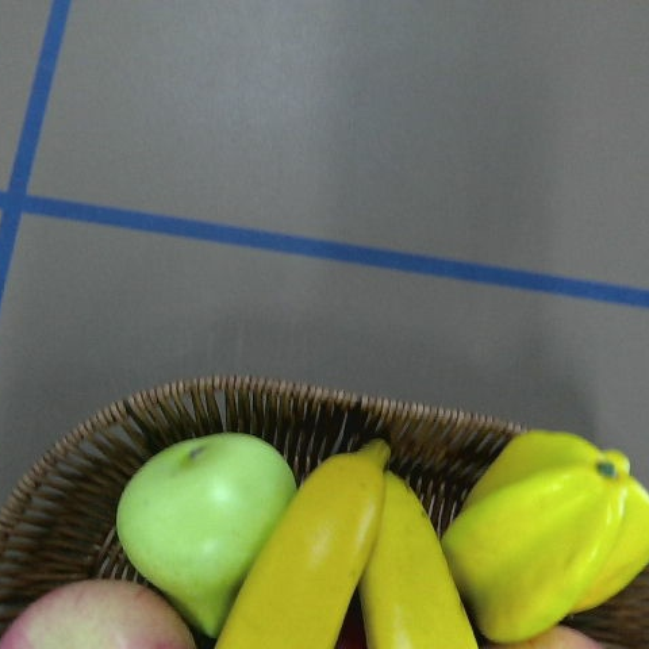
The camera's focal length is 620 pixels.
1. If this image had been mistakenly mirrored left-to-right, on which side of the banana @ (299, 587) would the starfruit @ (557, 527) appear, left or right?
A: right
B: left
B
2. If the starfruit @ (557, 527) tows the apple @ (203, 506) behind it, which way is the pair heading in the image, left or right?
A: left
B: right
B
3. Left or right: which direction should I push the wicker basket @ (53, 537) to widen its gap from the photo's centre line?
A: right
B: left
B
